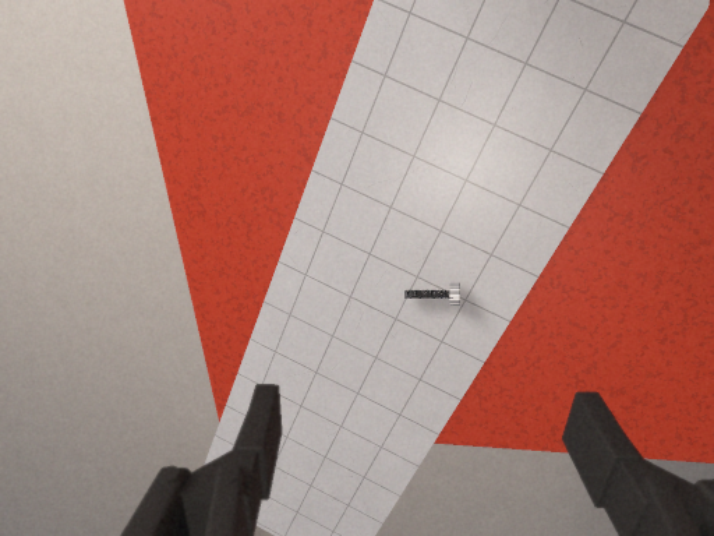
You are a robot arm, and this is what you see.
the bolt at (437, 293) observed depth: 1.3 ft
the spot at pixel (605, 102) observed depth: 1.1 ft
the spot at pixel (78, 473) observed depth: 6.5 ft
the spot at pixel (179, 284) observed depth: 5.1 ft
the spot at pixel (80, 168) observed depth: 4.9 ft
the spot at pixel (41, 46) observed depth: 4.6 ft
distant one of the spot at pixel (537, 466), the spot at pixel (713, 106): the spot at pixel (537, 466)
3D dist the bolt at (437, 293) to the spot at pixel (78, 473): 7.2 ft
